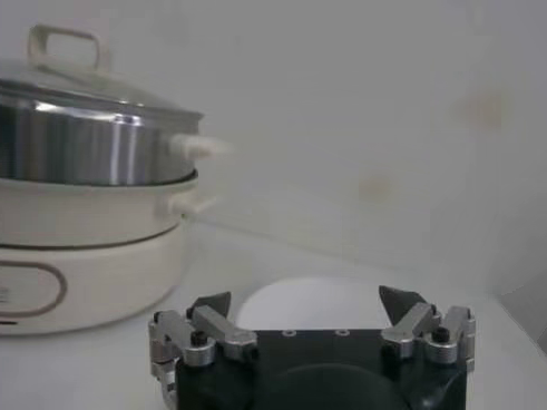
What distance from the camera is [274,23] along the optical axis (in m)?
0.647

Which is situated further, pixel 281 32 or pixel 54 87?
pixel 281 32

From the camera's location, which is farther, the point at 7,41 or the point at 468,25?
the point at 7,41

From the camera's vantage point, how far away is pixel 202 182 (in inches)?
28.68

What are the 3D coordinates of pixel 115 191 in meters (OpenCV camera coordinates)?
(-0.139, -0.012, 0.328)

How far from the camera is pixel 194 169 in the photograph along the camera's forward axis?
45.4 centimetres

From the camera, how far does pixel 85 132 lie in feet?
0.990

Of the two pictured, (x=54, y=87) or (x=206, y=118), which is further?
(x=206, y=118)

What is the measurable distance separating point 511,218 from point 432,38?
1.121 ft

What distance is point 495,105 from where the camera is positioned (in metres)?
0.597

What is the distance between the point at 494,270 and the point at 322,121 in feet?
1.371

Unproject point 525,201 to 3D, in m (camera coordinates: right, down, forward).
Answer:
(0.442, -0.007, 0.619)

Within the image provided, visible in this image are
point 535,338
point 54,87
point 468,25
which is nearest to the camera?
point 54,87

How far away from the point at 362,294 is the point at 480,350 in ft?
0.545

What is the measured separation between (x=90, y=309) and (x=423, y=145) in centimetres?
55.8

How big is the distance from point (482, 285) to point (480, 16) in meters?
0.466

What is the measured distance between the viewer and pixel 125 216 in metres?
0.347

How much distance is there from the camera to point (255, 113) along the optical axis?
68.6cm

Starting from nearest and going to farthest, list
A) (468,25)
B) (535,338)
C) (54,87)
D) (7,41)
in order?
(54,87), (468,25), (535,338), (7,41)

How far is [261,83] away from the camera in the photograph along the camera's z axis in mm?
676

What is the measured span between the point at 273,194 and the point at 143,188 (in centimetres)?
37.7

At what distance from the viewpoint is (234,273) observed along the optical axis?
55.1 cm

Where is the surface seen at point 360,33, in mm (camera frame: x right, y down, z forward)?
(147, -288, 615)
